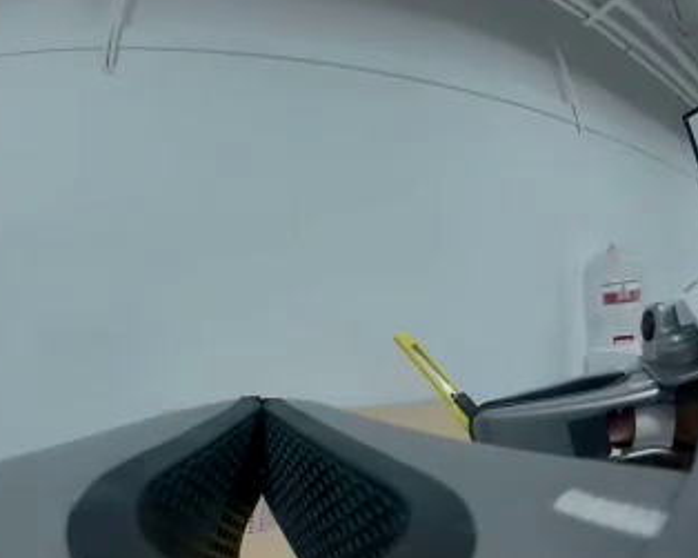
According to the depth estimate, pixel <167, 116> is 39.0 in from the camera.
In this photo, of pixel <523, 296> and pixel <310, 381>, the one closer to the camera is pixel <310, 381>.
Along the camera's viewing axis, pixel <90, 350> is 33.1 in out.
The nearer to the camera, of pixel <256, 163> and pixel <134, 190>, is pixel <134, 190>.
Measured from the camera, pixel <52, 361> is 31.0 in away.
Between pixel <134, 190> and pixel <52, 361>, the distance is 25.2 in.
